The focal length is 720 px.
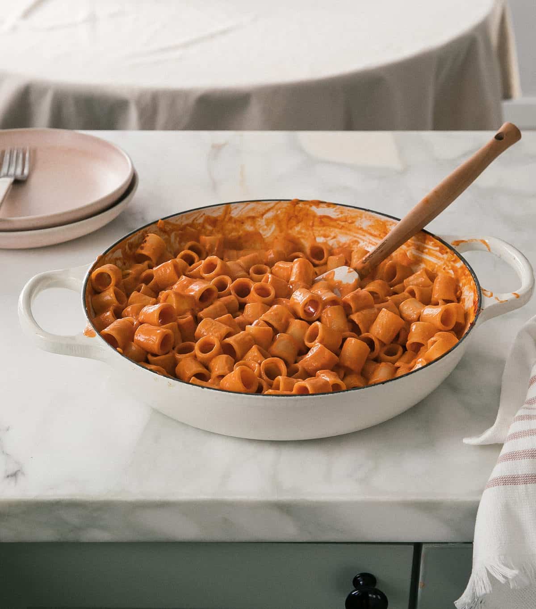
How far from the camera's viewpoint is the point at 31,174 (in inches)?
48.8

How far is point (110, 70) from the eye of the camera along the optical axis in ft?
6.19

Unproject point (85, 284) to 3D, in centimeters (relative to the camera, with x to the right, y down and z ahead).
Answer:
(-20, -2, 80)

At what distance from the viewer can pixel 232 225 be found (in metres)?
1.00

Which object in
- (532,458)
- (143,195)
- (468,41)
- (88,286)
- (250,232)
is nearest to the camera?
(532,458)

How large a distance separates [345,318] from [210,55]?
1.36m

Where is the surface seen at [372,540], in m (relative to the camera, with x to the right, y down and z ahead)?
(0.10, 0.24, 0.72)

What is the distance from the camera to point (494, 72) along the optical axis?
7.39 feet

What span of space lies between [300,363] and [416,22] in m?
1.72

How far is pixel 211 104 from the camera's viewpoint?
1769 millimetres

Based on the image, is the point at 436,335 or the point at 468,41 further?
the point at 468,41

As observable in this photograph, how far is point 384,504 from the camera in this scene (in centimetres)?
68

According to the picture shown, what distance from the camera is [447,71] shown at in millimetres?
2096

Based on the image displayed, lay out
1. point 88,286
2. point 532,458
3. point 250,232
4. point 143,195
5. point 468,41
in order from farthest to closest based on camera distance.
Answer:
1. point 468,41
2. point 143,195
3. point 250,232
4. point 88,286
5. point 532,458

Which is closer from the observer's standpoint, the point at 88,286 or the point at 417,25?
the point at 88,286

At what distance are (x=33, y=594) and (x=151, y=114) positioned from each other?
1.28 meters

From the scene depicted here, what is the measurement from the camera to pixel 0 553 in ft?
2.53

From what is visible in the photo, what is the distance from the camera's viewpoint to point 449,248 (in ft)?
2.88

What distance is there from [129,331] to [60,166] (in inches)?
23.2

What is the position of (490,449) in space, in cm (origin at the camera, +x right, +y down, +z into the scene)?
(23, 15, 73)

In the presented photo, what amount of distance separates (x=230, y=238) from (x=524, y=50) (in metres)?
3.57

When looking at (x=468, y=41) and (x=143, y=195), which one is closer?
(x=143, y=195)

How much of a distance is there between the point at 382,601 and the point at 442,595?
0.23ft
